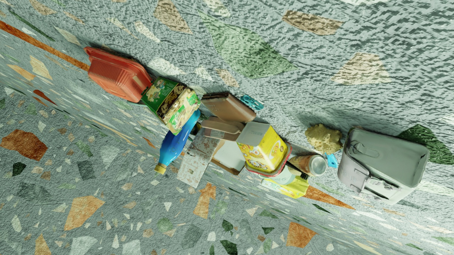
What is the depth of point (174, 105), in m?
0.815
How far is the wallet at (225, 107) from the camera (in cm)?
80.8
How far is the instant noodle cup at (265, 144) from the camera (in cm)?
86.8
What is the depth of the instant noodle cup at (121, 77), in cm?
88.6
